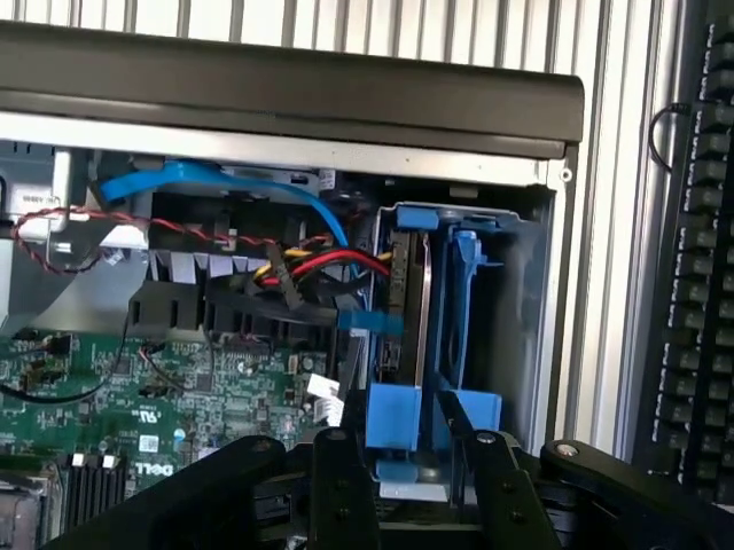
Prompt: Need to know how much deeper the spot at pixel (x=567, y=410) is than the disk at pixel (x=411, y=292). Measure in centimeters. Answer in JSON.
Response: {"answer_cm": 16.2}

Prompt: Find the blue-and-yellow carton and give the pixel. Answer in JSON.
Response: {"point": null}

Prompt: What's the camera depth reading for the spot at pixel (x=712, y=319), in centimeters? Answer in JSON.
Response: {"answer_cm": 32.3}

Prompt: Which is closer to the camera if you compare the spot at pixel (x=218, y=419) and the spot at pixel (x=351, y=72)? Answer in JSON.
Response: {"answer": "spot at pixel (x=351, y=72)"}

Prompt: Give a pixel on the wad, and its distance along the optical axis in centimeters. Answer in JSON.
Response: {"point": null, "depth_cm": null}

